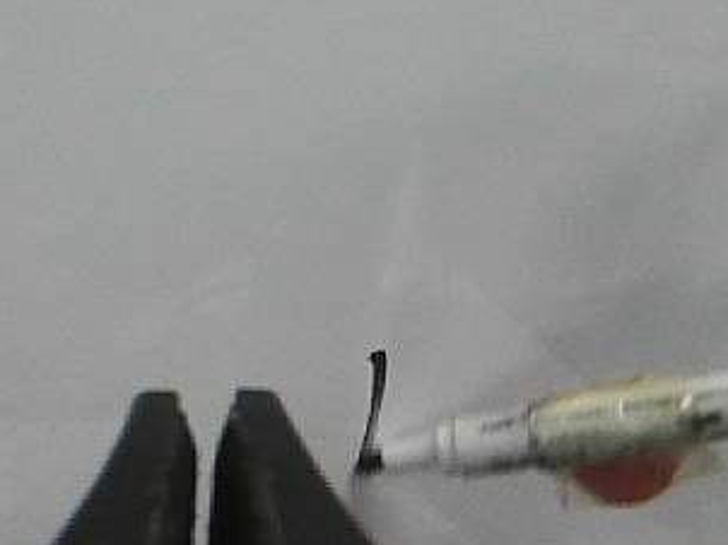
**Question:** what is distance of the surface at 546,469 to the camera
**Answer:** 32 cm, roughly.

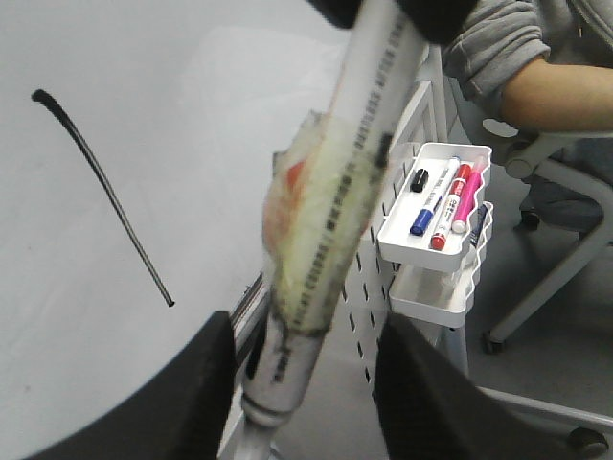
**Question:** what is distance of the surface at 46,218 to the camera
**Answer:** 17 cm, roughly.

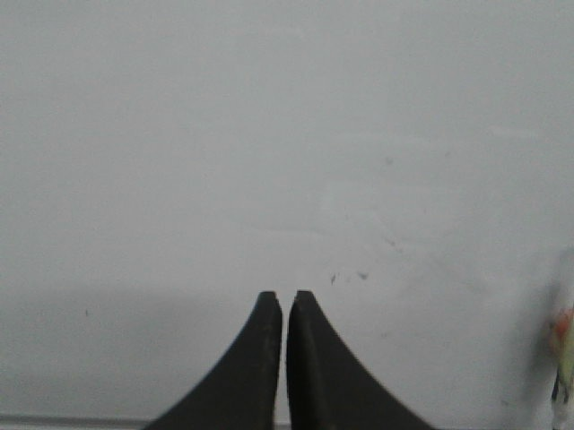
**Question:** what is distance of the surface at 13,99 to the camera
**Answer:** 23 cm, roughly.

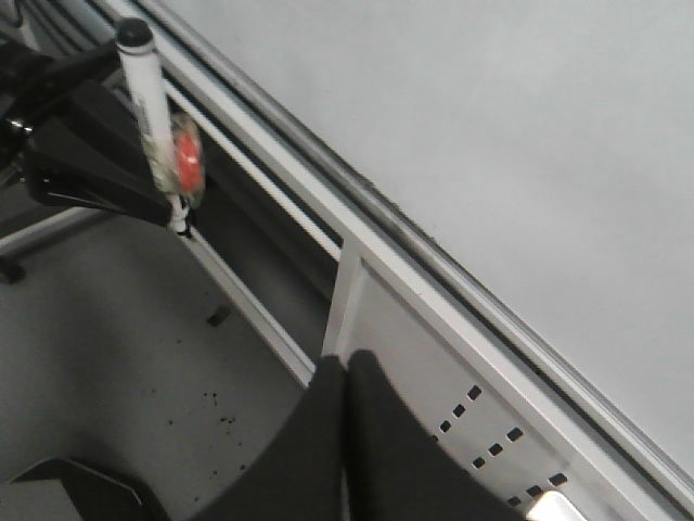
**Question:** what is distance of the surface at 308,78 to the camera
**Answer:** 35 cm, roughly.

